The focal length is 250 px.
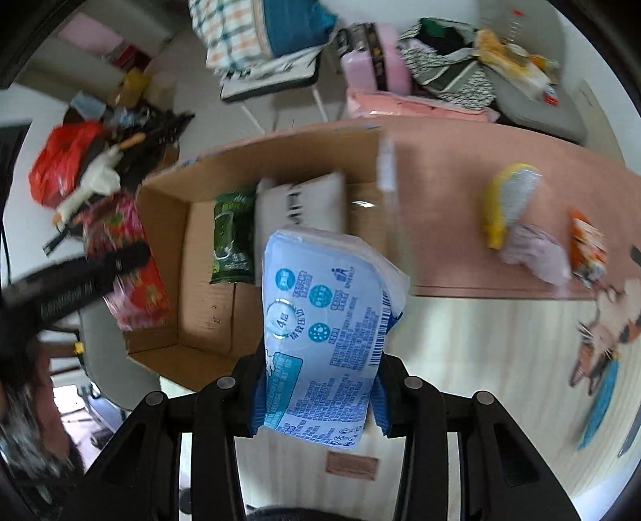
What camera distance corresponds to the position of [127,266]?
0.133 meters

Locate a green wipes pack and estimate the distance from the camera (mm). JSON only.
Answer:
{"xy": [232, 237], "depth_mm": 280}

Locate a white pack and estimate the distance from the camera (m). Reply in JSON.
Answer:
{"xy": [297, 204], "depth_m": 0.234}

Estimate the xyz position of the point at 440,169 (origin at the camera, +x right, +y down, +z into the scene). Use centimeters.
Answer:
(14.5, -12.0, 25.2)

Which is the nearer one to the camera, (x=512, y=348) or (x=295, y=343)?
(x=295, y=343)

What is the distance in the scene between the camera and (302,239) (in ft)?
0.272

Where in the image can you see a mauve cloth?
(533,249)

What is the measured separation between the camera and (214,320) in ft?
1.070

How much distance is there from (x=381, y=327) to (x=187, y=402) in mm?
76

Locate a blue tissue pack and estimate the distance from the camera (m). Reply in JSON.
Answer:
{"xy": [325, 321], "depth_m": 0.085}

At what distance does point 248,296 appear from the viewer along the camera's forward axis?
0.311 metres

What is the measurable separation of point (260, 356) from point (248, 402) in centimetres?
2.5

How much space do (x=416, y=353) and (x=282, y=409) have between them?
20.6 cm

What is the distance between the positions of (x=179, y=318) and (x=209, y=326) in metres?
0.068

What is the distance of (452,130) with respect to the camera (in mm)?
247

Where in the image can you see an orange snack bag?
[589, 249]

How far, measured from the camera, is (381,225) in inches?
10.42

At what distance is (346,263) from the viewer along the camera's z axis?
0.277 ft

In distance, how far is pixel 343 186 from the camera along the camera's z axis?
0.240m

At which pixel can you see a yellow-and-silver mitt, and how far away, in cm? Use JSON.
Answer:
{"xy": [513, 196], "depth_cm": 19.5}

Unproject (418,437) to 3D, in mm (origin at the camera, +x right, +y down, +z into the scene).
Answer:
(27, 45, 52)

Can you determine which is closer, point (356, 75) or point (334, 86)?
point (356, 75)

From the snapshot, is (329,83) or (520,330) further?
(329,83)
